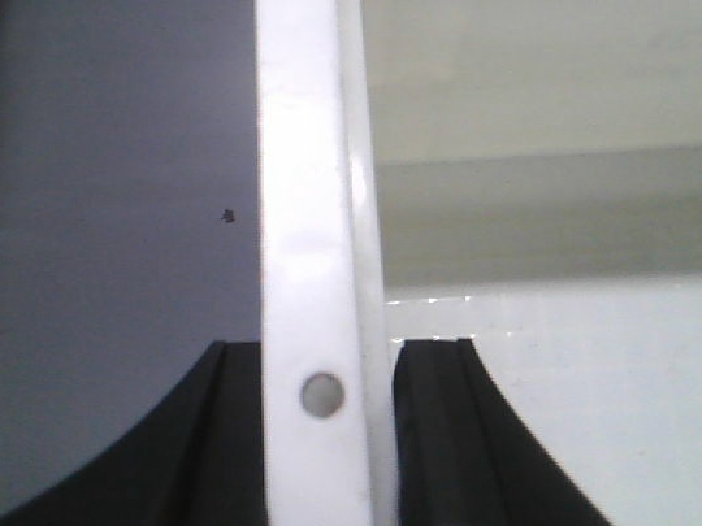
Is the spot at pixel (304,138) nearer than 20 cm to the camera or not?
Yes
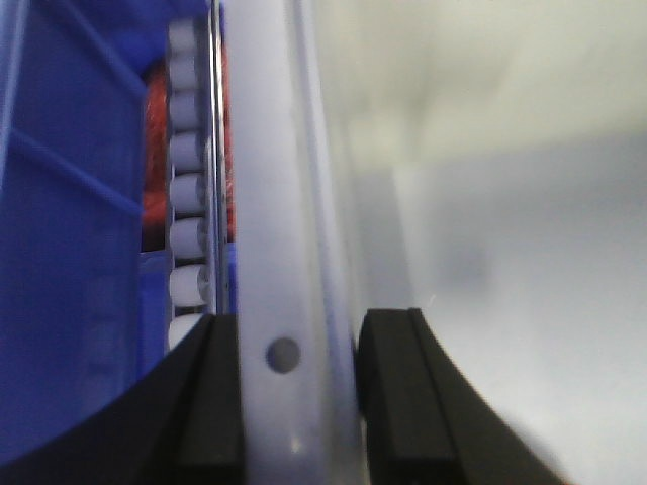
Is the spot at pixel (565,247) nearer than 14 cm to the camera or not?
No
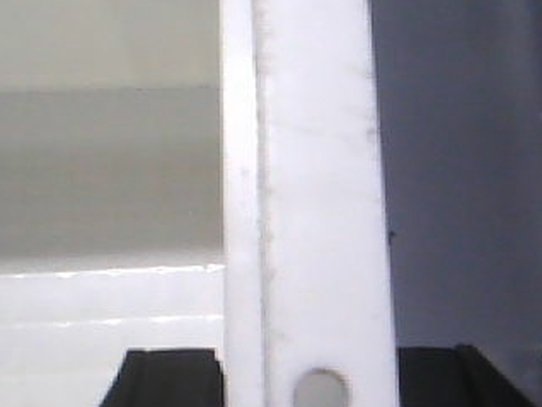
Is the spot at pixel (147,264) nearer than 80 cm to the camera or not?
Yes
